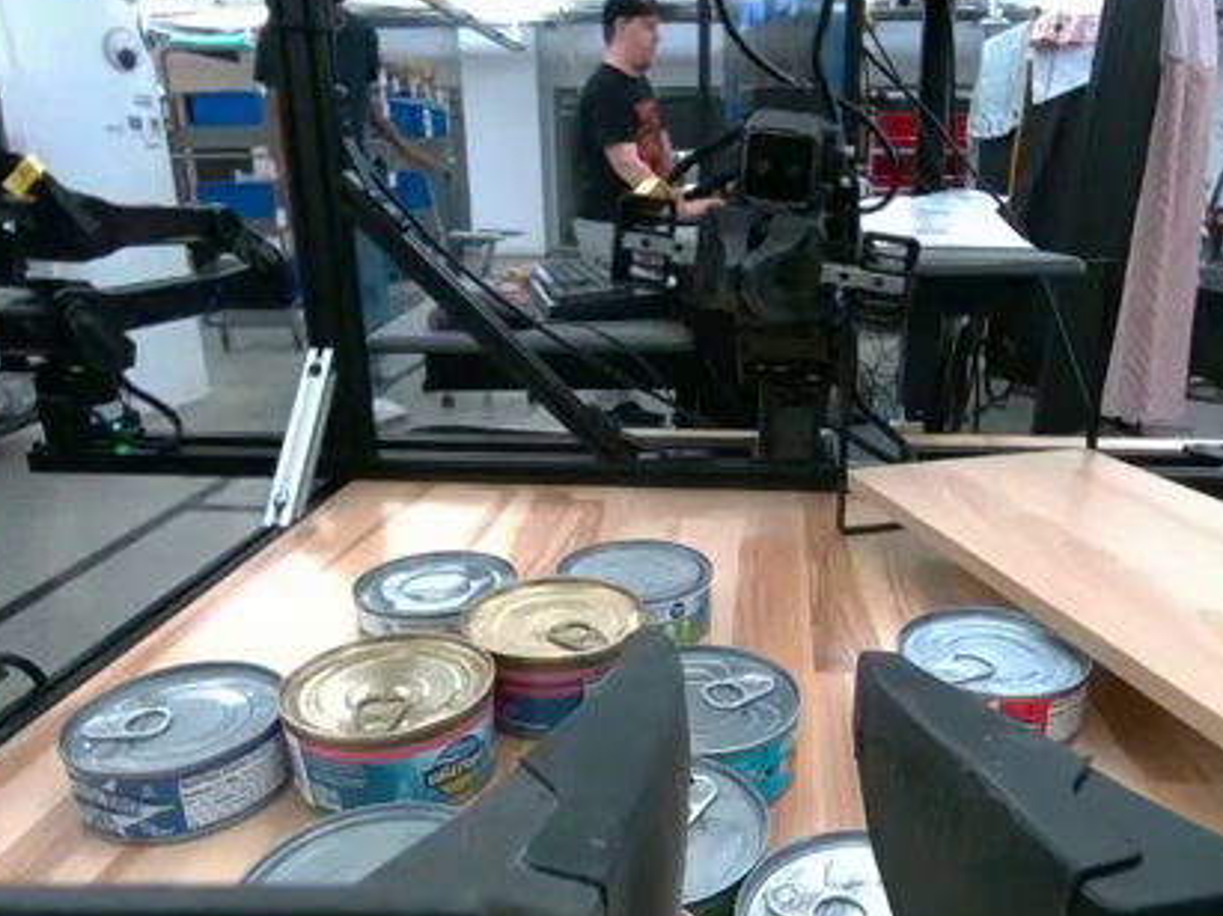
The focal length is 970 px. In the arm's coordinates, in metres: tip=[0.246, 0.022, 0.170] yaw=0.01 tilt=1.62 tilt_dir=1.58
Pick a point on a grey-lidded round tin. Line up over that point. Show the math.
Grey-lidded round tin: pixel (174, 742)
Where the gripper would land: below the image
Gap right in the image ≈ -0.208 m
Gap up in the image ≈ 0.231 m
Image right, in the arm's axes = (cos(yaw), sin(yaw)) = (cos(0.01), sin(0.01)) = (1.000, 0.010)
Image up, in the arm's axes = (-sin(yaw), cos(yaw)) = (-0.010, 1.000)
Move = gap right * image right + gap up * image up = -0.208 * (1.000, 0.010) + 0.231 * (-0.010, 1.000) = (-0.210, 0.229) m
New position = tip + move = (0.246, 0.022) + (-0.210, 0.229) = (0.036, 0.251) m
Distance to move = sqrt((-0.210)^2 + 0.229^2) = 0.311 m
Lined up already (within 0.02 m)? 0.311 >= 0.02, so no
